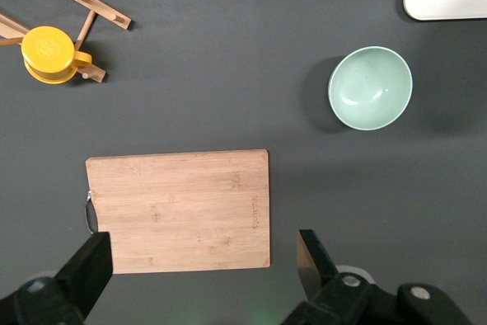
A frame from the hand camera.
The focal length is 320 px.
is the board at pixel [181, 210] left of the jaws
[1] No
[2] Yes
2
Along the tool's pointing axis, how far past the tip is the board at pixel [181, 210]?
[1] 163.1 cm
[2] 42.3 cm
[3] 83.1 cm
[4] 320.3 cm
2
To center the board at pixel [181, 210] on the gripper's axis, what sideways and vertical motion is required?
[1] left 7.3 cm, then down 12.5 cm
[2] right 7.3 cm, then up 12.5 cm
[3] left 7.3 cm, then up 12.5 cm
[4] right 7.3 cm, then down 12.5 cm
1
